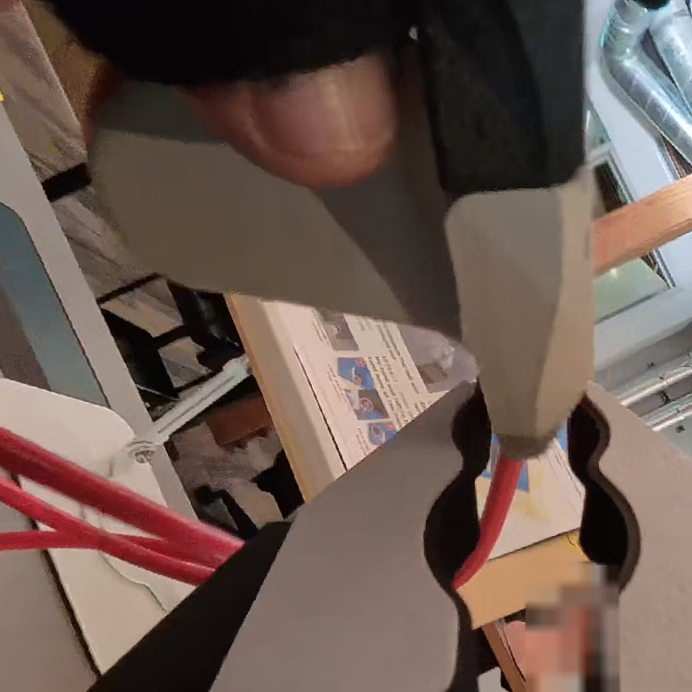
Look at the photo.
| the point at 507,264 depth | 8.0 cm |
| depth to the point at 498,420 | 10.2 cm |
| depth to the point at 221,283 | 9.8 cm |
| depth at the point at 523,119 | 6.9 cm |
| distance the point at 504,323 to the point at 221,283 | 3.6 cm |
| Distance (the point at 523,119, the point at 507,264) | 1.7 cm |
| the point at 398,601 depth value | 8.0 cm |
